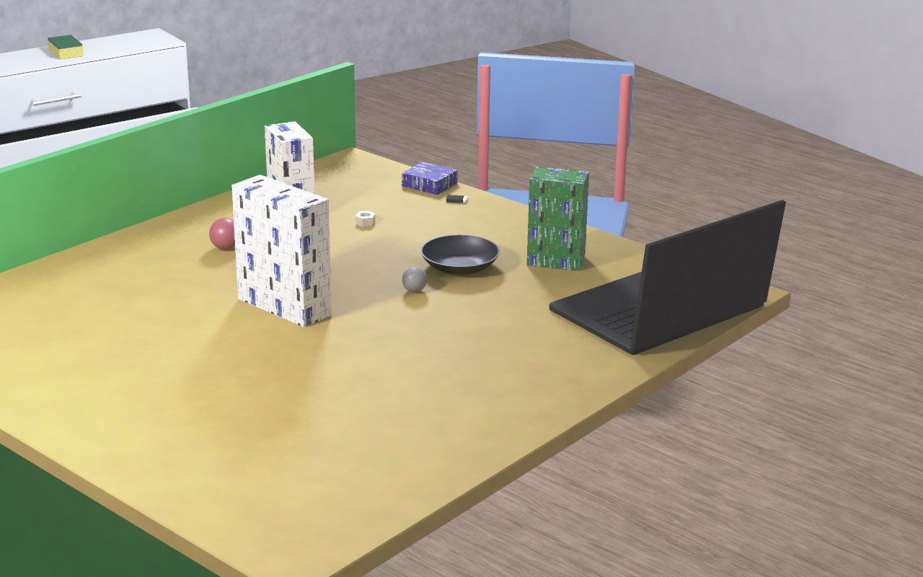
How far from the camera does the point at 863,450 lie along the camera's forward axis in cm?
399.1

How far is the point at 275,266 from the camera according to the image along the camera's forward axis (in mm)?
2488

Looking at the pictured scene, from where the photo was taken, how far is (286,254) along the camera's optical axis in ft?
8.07

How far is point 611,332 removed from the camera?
2462 millimetres

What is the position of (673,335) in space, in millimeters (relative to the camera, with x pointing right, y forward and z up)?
(334, 2454, -73)

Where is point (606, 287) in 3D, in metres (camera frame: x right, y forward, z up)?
(0.242, 2.611, 0.002)

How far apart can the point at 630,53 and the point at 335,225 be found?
14.209 ft

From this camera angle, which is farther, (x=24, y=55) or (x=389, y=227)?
(x=24, y=55)

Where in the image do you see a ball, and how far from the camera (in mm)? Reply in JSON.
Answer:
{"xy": [414, 279], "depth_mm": 2587}

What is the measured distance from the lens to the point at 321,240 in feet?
8.07

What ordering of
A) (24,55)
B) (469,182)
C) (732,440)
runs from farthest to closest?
(469,182), (24,55), (732,440)

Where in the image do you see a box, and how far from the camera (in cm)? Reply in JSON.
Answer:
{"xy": [557, 218], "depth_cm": 266.4}

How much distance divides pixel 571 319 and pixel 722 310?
0.801 ft

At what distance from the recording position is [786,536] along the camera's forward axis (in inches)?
143.25

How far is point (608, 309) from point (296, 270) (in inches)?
20.12

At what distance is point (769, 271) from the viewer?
2.54 metres

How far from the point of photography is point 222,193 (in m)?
3.00

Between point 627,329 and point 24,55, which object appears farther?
point 24,55

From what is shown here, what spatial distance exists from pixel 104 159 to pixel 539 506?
4.855 feet
